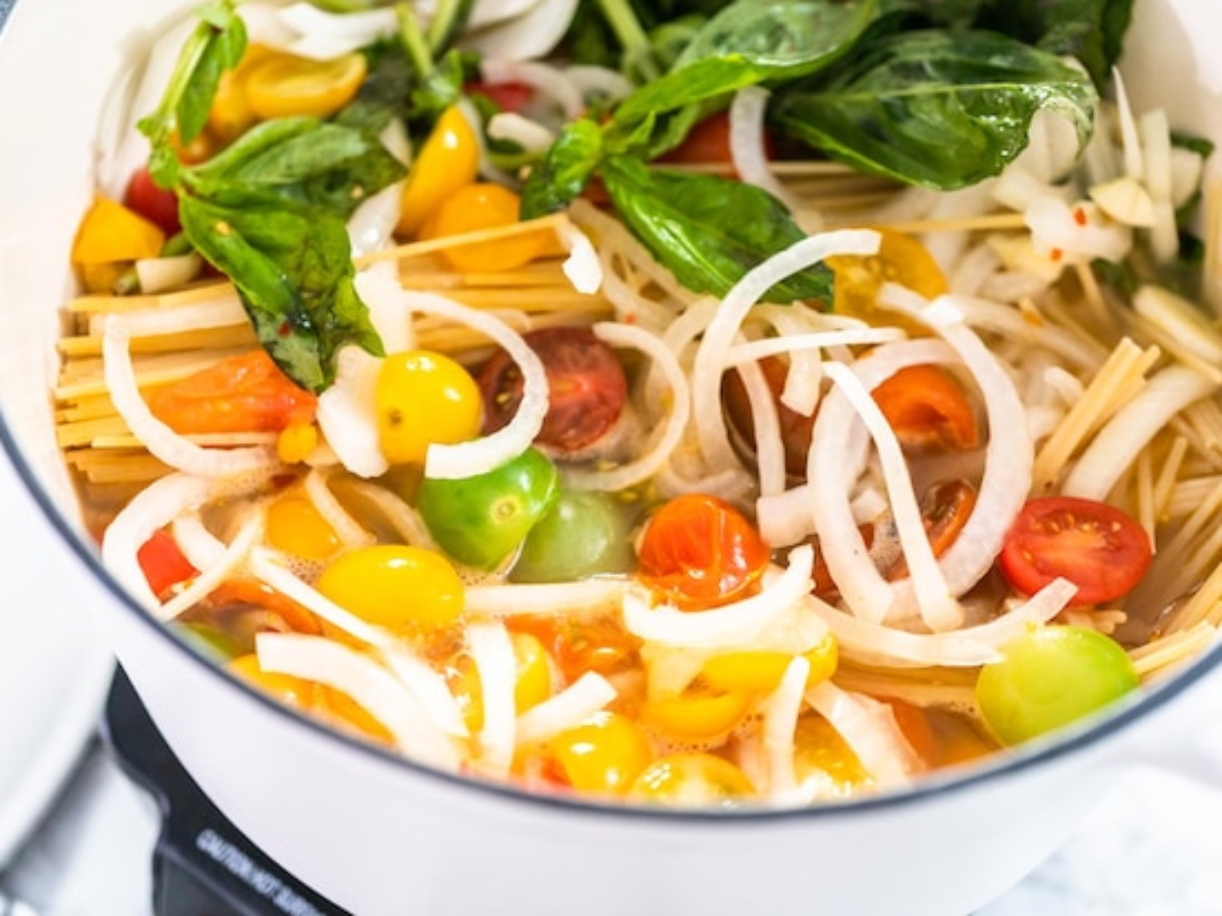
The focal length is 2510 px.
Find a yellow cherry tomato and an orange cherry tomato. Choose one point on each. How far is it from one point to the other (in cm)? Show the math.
Yellow cherry tomato: pixel (395, 586), depth ≈ 47.1 cm
Orange cherry tomato: pixel (233, 398), depth ≈ 50.3 cm
Offset in the image plane ≈ 5.0 cm
Depth offset = 50.3 - 47.1 = 3.2 cm
Straight-line distance = sqrt(offset in the image plane^2 + depth offset^2) = sqrt(5.0^2 + 3.2^2) = 5.9 cm
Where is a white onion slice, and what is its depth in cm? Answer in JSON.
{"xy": [999, 442], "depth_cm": 50.3}
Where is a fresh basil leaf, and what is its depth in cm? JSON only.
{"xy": [937, 105], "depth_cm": 52.5}
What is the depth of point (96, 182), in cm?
51.9
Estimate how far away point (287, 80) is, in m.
0.542
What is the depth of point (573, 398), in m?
0.510
